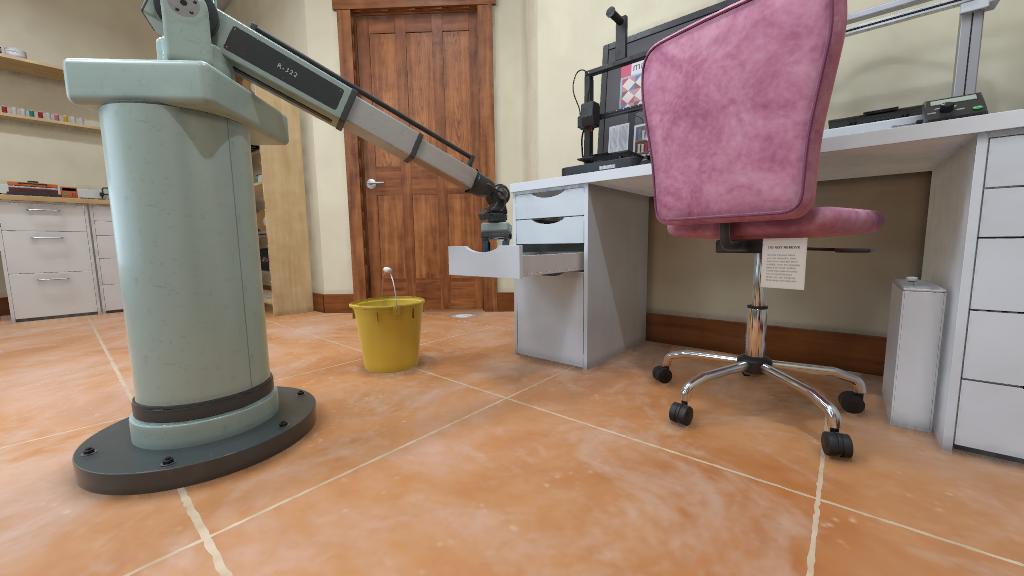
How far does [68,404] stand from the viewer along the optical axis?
1.234m

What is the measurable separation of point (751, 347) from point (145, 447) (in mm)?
1533

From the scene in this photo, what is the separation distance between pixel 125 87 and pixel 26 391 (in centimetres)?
131.2

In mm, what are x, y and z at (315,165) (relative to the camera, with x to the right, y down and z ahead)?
(-1396, -870, 2769)

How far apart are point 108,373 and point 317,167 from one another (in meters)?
1.726

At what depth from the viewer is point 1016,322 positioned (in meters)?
0.808

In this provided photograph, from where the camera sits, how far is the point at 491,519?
2.261ft

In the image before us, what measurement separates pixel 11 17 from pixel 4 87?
52.9cm

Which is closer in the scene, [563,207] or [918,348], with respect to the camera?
[918,348]

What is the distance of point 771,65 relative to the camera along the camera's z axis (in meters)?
0.805

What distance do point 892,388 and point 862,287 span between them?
0.531 m

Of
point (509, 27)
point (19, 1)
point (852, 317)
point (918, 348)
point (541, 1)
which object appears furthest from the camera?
point (19, 1)

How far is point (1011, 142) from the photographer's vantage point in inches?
31.13

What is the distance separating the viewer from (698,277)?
1.755 meters

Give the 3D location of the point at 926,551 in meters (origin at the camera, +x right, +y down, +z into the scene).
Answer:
(0.643, 0.409, 0.605)

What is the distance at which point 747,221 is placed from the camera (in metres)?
0.914

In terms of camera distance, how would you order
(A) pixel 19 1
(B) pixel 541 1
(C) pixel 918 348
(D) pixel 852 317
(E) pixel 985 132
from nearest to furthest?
(E) pixel 985 132 → (C) pixel 918 348 → (D) pixel 852 317 → (B) pixel 541 1 → (A) pixel 19 1

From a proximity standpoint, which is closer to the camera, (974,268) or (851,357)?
(974,268)

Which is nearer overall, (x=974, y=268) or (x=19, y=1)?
(x=974, y=268)

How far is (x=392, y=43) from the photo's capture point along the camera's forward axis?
2705 mm

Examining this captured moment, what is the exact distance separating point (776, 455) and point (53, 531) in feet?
4.621

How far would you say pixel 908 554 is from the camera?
599 millimetres

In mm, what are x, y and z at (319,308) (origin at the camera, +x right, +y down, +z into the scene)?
(-1438, 153, 2911)
